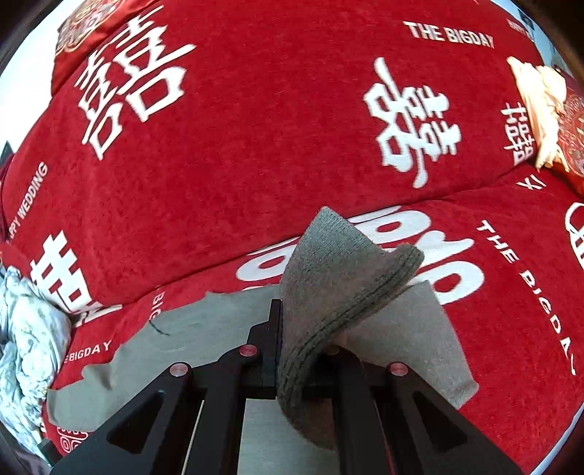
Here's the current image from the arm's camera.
<question>Give me the range from the camera to the point at [227, 345]. Measure in cm. A rough figure will do.</question>
<answer>27</answer>
<question>What depth would a depth sensor at the camera report for the point at [311, 71] (cm)? A rough figure will do.</question>
<answer>23</answer>
<question>Depth to the point at [473, 228], please. Measure in cm. A rough figure will do.</question>
<answer>28</answer>
<question>For this image, is the point at [276, 362] less than 5 cm away from the camera? Answer yes or no.</question>
<answer>no</answer>
